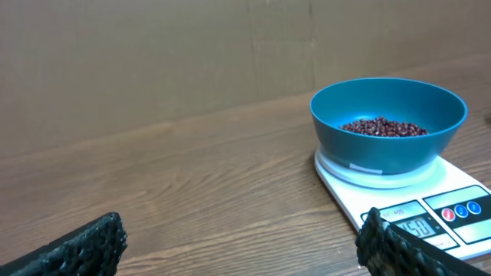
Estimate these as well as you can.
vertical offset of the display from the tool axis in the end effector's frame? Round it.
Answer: down by 12 cm
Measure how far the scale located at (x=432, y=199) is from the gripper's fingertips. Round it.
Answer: about 27 cm
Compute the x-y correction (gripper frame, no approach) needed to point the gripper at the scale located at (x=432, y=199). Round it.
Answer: right by 20 cm / down by 11 cm
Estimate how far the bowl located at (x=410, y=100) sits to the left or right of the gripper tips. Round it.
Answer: right by 23 cm
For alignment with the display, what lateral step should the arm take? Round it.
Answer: right by 17 cm
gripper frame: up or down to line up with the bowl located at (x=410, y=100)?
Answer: down
